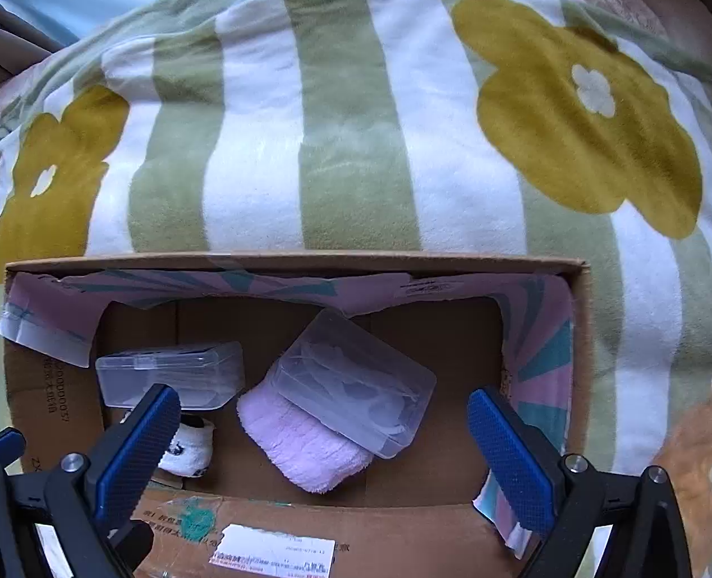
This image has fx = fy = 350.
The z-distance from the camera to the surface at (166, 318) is 20.8 cm.
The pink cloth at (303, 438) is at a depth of 18.6 cm.
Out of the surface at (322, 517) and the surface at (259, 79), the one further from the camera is the surface at (259, 79).
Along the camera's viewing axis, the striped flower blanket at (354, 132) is 21.9 cm out.
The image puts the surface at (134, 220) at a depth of 20.4 cm.
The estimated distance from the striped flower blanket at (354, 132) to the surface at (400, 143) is 3.3 cm.
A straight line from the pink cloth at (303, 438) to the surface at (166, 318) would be 12.1 cm long.
